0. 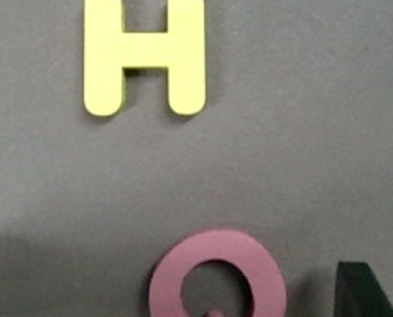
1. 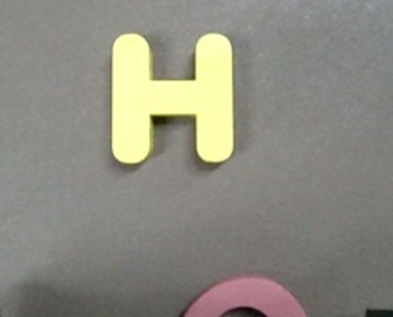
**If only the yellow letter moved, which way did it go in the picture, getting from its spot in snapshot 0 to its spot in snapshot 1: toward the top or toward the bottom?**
toward the bottom

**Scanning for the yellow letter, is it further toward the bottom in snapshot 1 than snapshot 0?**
yes

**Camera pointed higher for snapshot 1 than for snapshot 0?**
yes

